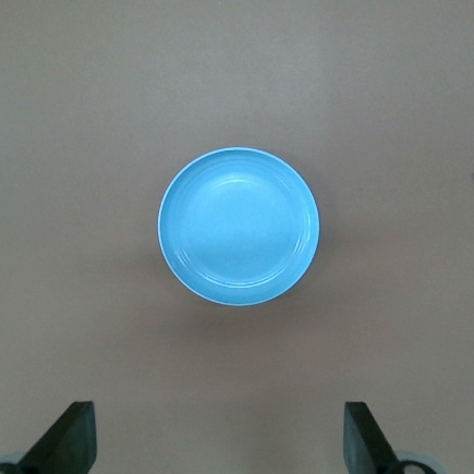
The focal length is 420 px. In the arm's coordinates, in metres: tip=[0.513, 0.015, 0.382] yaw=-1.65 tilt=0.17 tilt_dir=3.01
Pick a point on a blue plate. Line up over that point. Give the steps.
Blue plate: at (238, 225)
Where the gripper would land: (241, 221)
Gap right in the image ≈ -0.005 m
Gap up in the image ≈ -0.003 m
Image right, in the arm's axes = (cos(yaw), sin(yaw)) = (cos(-1.65), sin(-1.65)) = (-0.079, -0.997)
Image up, in the arm's axes = (-sin(yaw), cos(yaw)) = (0.997, -0.079)
Move = gap right · image right + gap up · image up = -0.005 · (-0.079, -0.997) + (-0.003) · (0.997, -0.079) = (-0.003, 0.005) m
New position = tip + move = (0.513, 0.015) + (-0.003, 0.005) = (0.510, 0.020) m
Distance to move = √((-0.003)² + 0.005²) = 0.006 m
Lined up already (within 0.02 m)? 0.006 < 0.02, so yes
